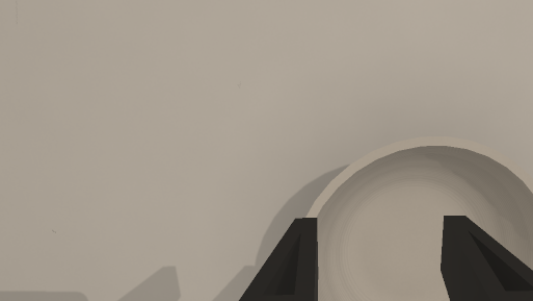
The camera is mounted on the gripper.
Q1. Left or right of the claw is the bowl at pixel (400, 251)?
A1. Right.

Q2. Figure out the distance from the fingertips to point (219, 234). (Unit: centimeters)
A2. 10.4 cm.

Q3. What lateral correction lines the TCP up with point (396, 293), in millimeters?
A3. 16 mm right.

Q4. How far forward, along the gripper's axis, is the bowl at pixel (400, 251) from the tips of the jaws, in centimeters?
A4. 8.2 cm.

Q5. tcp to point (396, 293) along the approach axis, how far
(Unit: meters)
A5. 0.079 m.

